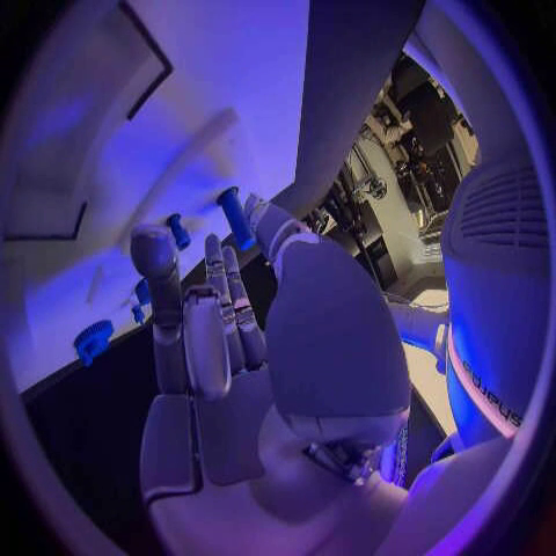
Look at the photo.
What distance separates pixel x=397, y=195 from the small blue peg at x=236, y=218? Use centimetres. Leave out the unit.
323.5
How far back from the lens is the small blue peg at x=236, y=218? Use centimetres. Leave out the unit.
12.2
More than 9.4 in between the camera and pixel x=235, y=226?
Nope
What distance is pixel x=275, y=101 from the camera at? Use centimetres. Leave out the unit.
7.7
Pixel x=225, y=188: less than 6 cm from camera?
Nope
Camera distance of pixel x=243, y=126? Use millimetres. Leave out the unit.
82
